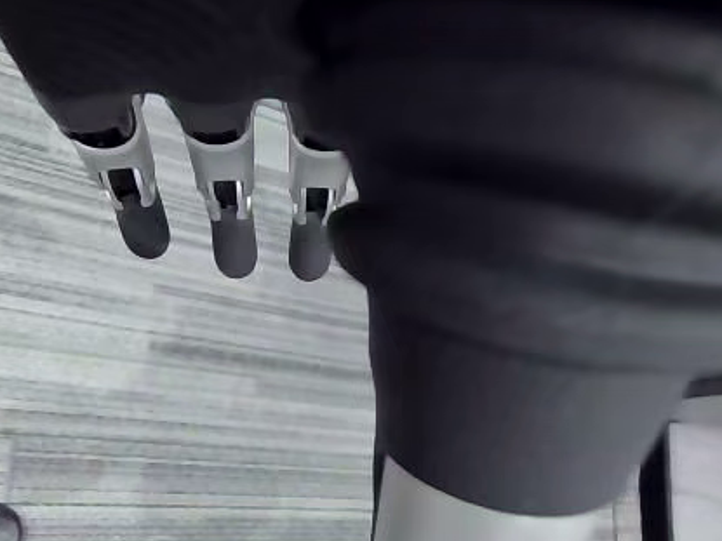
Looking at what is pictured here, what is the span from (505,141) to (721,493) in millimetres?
1102

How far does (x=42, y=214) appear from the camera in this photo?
57.0 centimetres

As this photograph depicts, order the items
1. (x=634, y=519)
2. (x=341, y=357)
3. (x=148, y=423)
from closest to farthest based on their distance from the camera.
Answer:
(x=148, y=423) → (x=341, y=357) → (x=634, y=519)

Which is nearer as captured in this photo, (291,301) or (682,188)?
(682,188)

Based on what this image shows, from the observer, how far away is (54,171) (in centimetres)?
58.8

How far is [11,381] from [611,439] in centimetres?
60.6

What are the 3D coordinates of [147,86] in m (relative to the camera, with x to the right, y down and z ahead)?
(-0.033, -0.028, 0.084)

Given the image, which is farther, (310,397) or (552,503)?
(310,397)

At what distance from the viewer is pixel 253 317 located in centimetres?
65.7

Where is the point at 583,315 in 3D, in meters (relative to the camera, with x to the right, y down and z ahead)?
(0.021, 0.005, 0.052)

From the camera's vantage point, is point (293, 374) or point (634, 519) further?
point (634, 519)

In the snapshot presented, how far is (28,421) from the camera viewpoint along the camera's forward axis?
20.09 inches

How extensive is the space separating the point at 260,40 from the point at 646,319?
0.052m

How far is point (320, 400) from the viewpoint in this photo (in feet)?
2.217

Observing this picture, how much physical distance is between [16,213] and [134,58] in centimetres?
59.0

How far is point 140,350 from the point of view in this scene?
1.904 feet

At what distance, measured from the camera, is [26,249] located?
55.3 cm

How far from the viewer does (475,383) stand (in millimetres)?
58

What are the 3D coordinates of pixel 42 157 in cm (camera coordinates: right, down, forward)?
(-35.5, -12.4, 58.6)

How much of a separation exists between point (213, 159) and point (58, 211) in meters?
0.521

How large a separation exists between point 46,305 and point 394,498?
1.925 feet

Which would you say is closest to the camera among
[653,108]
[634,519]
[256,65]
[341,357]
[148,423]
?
[653,108]

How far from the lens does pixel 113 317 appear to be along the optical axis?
0.576 m
